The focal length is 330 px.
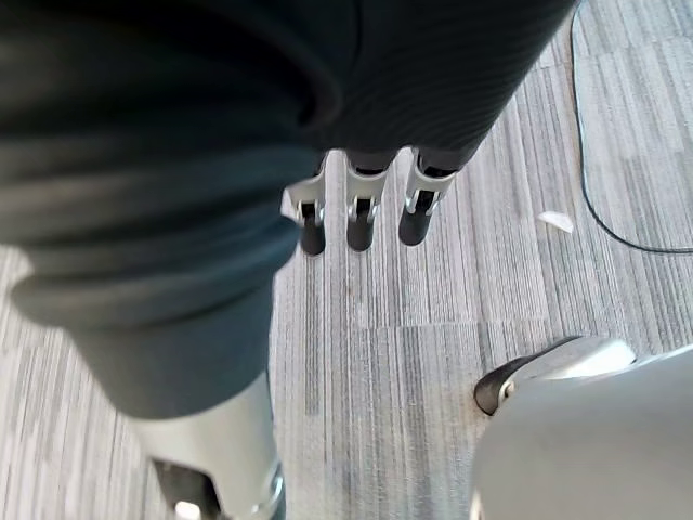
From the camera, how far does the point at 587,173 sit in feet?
1.78

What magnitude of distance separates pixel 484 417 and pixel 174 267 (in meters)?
0.58

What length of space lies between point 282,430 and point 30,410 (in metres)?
0.80

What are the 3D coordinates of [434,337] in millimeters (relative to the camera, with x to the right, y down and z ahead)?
(166, 108, 563)

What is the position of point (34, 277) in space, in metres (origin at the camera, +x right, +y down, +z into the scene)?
(-0.042, 0.000, 0.046)

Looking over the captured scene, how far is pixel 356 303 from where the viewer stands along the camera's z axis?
617mm

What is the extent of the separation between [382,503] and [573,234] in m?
0.54

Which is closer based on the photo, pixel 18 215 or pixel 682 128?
pixel 18 215

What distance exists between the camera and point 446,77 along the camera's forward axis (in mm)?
62

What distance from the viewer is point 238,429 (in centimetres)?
6.4

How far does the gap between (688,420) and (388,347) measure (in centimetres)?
45.7

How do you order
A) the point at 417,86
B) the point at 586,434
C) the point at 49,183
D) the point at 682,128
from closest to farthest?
the point at 49,183
the point at 417,86
the point at 586,434
the point at 682,128

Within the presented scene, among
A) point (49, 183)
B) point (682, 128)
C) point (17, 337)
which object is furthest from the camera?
point (17, 337)

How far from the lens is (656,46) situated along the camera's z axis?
542 mm

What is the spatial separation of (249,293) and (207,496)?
0.04 m

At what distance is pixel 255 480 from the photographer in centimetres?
6.9

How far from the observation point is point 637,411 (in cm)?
15.8

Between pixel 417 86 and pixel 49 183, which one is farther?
pixel 417 86

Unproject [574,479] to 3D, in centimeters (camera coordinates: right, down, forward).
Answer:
(12.5, 10.8, 17.3)

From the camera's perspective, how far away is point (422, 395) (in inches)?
21.70

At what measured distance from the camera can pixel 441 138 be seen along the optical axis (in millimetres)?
80

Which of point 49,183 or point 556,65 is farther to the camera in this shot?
point 556,65

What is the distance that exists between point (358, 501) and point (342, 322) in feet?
0.98
